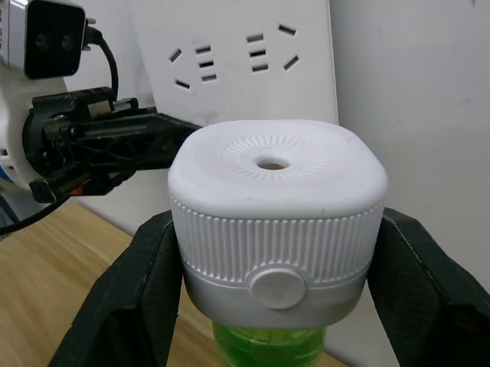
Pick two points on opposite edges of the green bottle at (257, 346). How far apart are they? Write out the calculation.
True size ≈ 3.5 cm
Opposite edges: (218, 344), (322, 350)
Size in the image = √((322 − 218)² + (350 − 344)²) = 104 px
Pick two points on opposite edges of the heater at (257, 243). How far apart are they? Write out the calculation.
True size ≈ 5.0 cm
Opposite edges: (178, 243), (375, 243)
Size in the image = 375 − 178 = 197 px
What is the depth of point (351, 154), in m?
0.082
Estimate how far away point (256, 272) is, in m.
0.069
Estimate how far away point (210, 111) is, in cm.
14.4
